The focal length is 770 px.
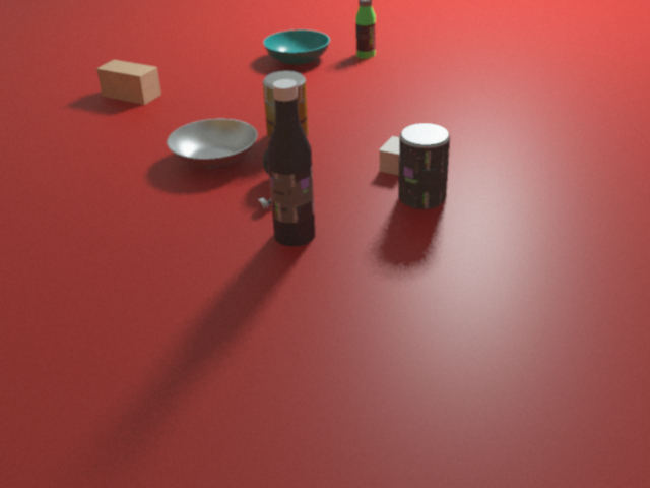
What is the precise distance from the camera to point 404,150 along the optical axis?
3.665 ft

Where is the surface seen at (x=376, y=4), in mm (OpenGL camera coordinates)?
(135, 628, -2020)

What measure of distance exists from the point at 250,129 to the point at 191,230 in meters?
0.28

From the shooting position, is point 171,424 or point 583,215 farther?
point 583,215

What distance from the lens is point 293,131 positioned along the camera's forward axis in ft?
3.29

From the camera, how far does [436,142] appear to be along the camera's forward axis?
1.10 meters

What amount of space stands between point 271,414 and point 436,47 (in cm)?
115.1

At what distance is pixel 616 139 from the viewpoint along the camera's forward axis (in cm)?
132.9

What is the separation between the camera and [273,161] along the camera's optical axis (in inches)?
40.19

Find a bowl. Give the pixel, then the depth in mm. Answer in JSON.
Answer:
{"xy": [212, 141], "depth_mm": 1356}

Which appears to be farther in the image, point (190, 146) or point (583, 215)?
point (190, 146)

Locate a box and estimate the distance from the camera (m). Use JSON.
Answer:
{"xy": [129, 81], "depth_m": 1.510}

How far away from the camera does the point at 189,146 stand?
1335 millimetres

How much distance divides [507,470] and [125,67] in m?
1.12

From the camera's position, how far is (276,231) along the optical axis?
1087 millimetres

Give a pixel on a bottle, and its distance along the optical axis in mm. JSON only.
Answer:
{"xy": [365, 29], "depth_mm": 1659}

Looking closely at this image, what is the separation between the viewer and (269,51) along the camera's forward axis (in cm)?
164.9

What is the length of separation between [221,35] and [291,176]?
3.125ft

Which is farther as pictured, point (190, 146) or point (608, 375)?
point (190, 146)

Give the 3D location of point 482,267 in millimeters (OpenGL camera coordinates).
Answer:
(211, -32, -1030)
